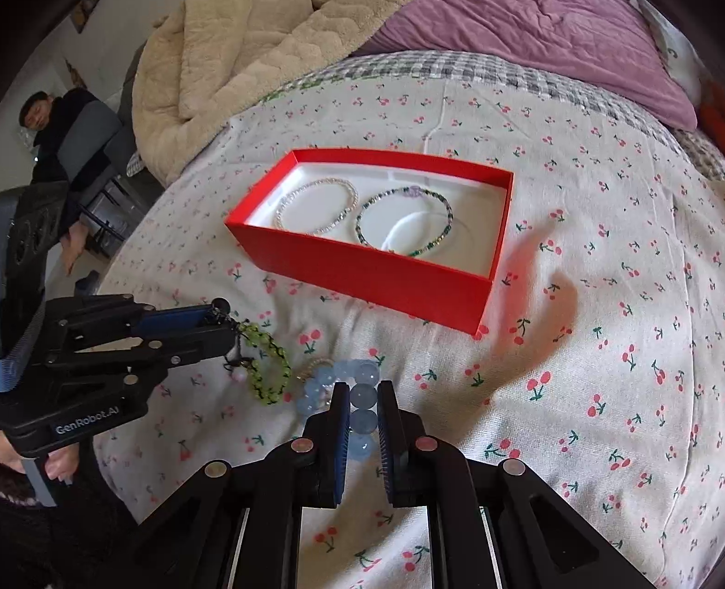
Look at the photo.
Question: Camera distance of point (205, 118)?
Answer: Depth: 46.1 cm.

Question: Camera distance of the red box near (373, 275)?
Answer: Depth: 15.5 cm.

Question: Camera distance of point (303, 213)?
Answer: Depth: 19.9 cm.

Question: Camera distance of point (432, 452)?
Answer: Depth: 7.0 cm.

